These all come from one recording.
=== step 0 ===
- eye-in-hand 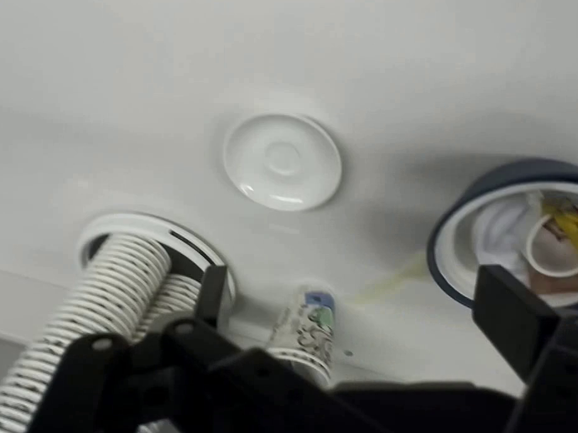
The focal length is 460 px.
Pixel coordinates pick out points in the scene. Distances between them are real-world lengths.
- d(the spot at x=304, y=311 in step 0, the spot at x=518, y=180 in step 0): 282 millimeters
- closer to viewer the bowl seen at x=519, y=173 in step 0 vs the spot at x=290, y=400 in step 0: the spot at x=290, y=400 in step 0
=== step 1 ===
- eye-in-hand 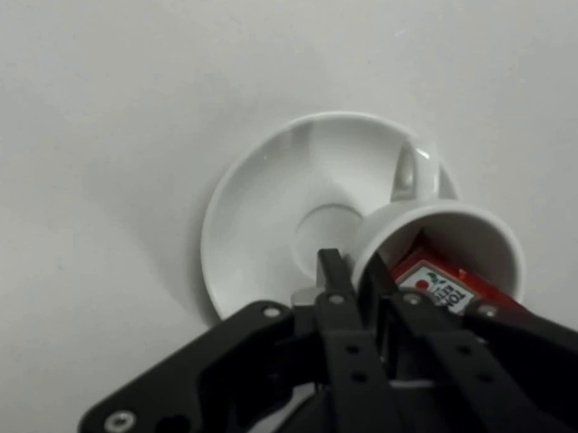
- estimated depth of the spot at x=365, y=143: 211 millimeters
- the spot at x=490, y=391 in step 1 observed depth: 86 millimeters
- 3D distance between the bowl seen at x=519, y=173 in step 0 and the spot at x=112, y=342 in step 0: 349 millimeters
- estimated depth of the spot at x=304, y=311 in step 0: 549 millimeters
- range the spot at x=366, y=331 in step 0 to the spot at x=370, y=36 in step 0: 399 millimeters
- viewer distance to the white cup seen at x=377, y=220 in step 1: 171 millimeters
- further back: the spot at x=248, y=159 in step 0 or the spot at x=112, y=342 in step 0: the spot at x=248, y=159 in step 0
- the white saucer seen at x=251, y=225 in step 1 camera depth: 206 millimeters
